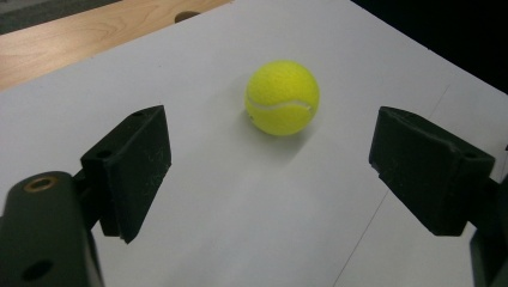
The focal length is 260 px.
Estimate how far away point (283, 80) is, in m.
0.205
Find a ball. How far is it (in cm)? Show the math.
Pixel: (282, 97)
Edge pixels: (282, 60), (282, 135)
Apparent span = 135 - 60 = 75 px
Real span ≈ 6.3 cm
Depth = focal length · real span / apparent span = 260 · 6.3 / 75 = 21.8 cm
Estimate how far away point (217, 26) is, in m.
0.331
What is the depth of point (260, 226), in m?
0.200
